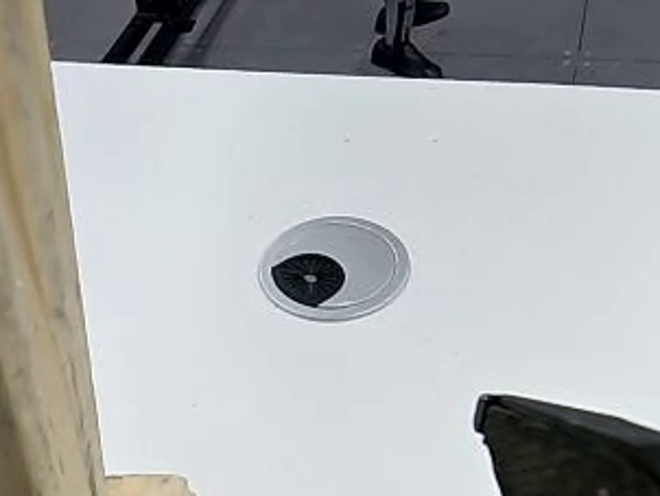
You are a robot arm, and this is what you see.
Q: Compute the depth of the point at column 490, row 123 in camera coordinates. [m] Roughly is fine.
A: 0.33 meters
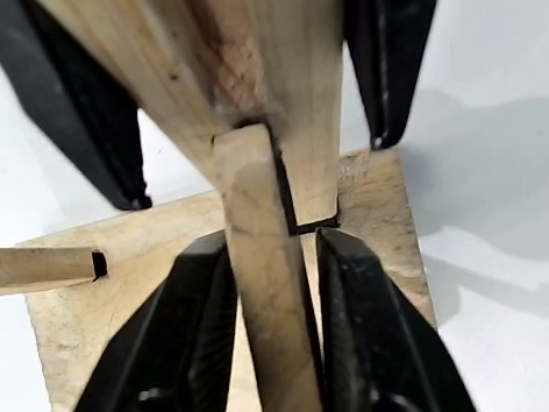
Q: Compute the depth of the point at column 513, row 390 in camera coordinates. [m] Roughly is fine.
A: 0.16 meters
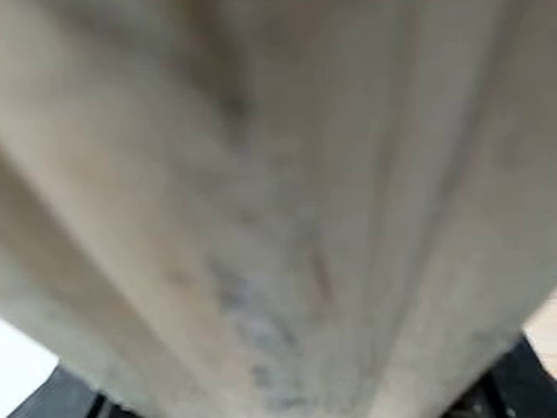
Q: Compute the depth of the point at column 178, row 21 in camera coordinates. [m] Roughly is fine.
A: 0.04 meters
